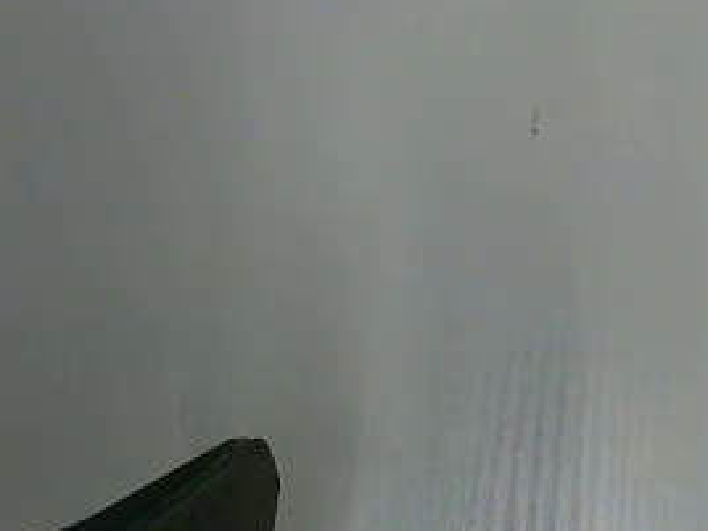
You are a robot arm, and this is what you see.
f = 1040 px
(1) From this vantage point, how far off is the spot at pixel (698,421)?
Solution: roughly 24.0 cm
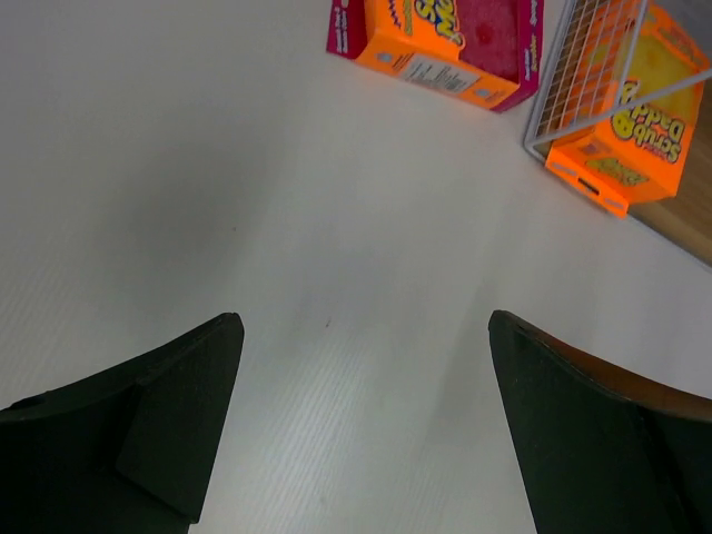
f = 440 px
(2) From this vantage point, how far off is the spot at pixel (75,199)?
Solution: roughly 23.4 cm
